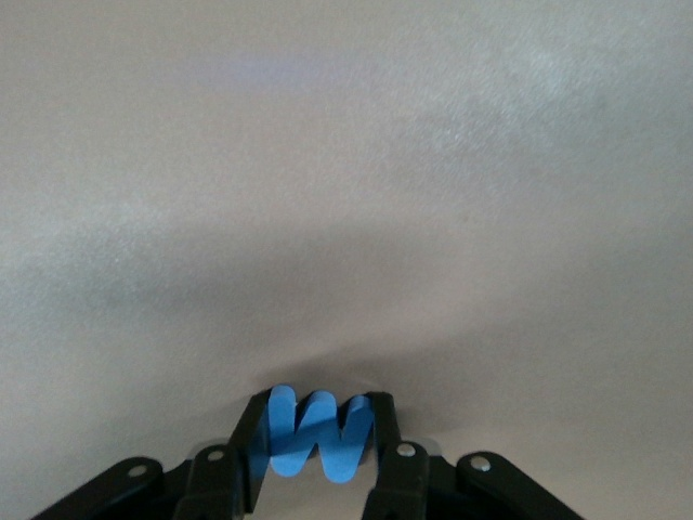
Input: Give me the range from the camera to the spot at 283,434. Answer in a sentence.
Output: The distance between the lens and the spot at 283,434 is 5.8 inches.
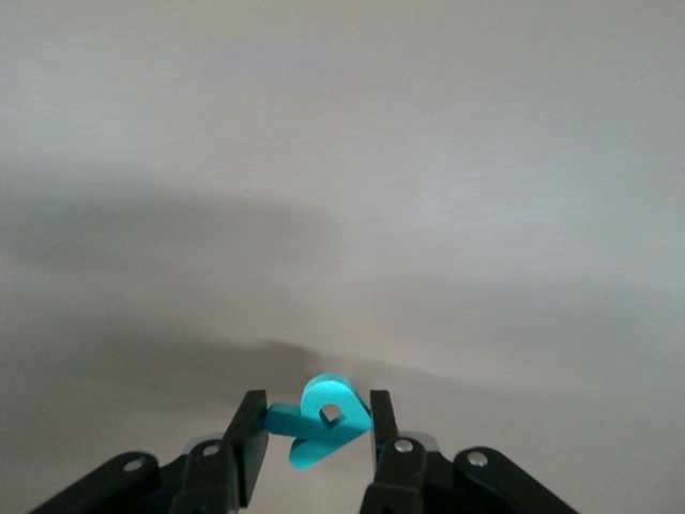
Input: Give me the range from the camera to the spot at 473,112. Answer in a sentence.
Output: The distance between the lens and the spot at 473,112 is 7.6 inches.
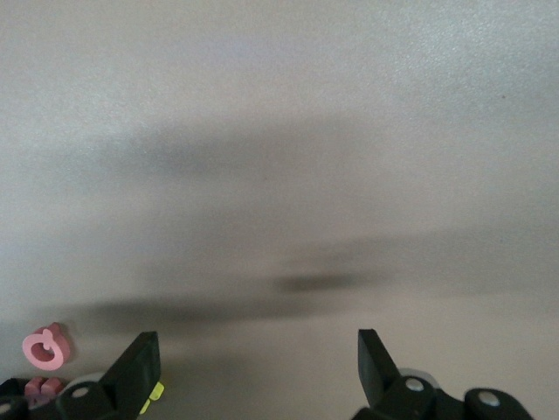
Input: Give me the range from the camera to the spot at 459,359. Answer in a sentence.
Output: The distance between the lens and the spot at 459,359 is 8.3 inches.
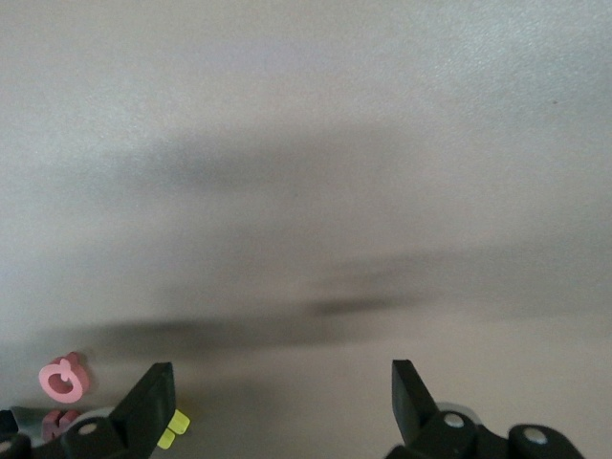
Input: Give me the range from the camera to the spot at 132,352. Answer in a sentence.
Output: The distance between the lens and the spot at 132,352 is 9.7 inches.
